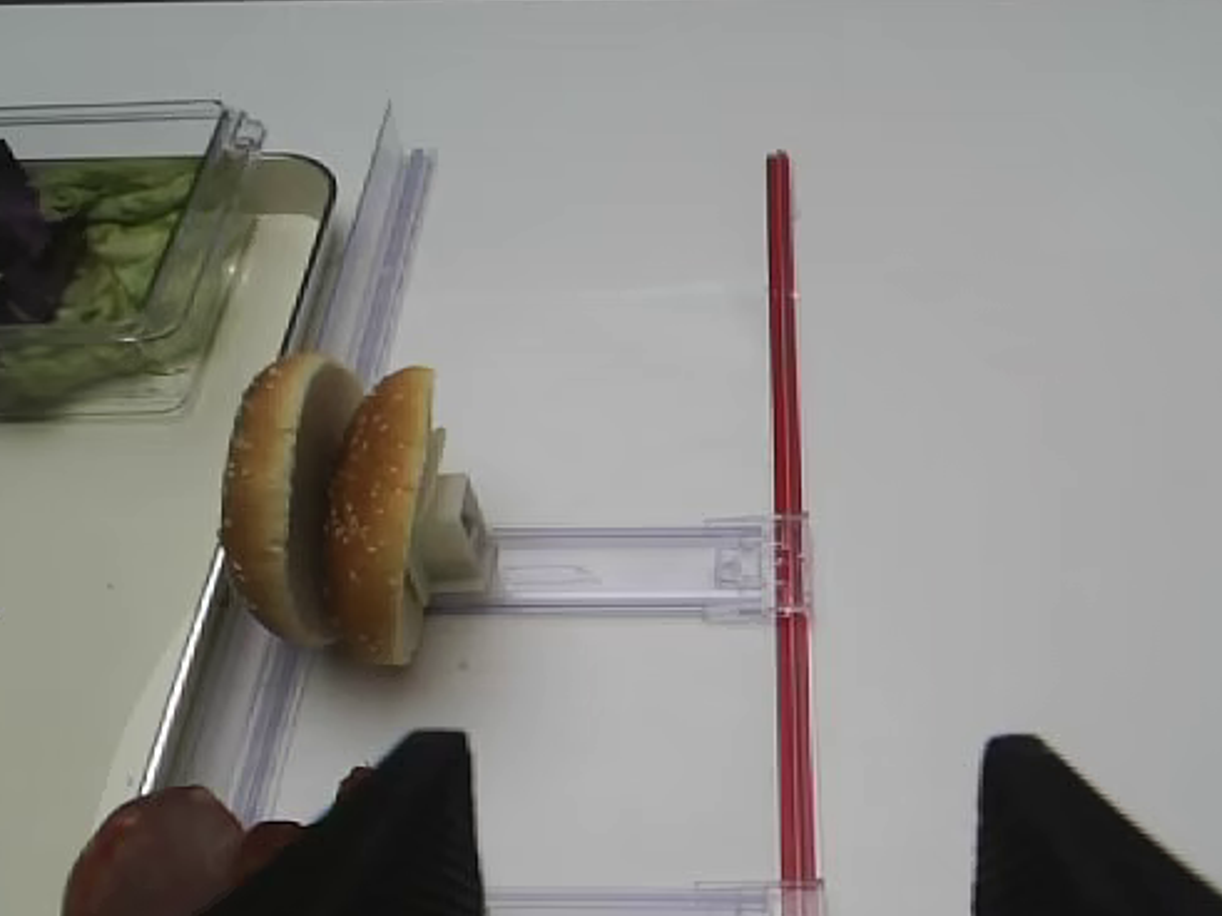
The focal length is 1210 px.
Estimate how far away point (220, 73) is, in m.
0.604
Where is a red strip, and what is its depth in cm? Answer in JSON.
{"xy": [797, 775], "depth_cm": 36.9}
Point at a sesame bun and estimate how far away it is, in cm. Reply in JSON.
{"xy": [299, 404], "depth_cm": 34.1}
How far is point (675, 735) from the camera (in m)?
0.377
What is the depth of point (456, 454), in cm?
45.0
